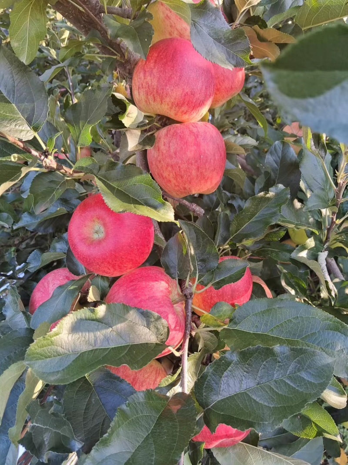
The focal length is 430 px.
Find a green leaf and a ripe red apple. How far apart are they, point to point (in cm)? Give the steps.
Green leaf: at (97, 342), depth ≈ 32.2 cm
Ripe red apple: at (152, 299), depth ≈ 38.4 cm
Offset in the image plane ≈ 4.5 cm
Depth offset = 38.4 - 32.2 = 6.2 cm
Straight-line distance = √(offset in the image plane² + depth offset²) = √(4.5² + 6.2²) = 7.7 cm
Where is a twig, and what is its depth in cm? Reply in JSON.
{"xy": [186, 334], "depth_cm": 38.6}
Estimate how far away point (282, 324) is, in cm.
35.9
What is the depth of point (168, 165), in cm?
43.3
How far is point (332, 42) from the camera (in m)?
0.186
